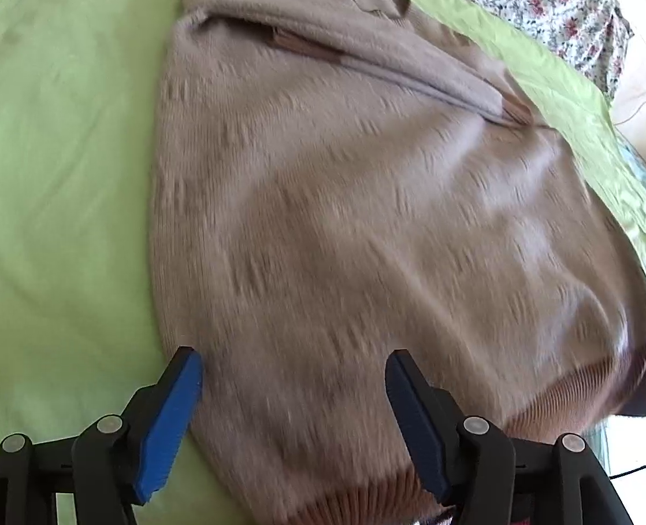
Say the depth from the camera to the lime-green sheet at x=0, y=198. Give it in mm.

Roughly 119 mm.

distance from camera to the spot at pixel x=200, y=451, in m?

Its depth is about 0.122 m.

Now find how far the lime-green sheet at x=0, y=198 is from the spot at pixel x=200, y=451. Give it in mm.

154 mm or so.

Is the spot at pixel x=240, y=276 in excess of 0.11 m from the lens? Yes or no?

yes

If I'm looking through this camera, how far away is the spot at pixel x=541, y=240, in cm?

Somewhere near 25.6 cm.

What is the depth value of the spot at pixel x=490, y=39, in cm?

Estimated at 50.0 cm.

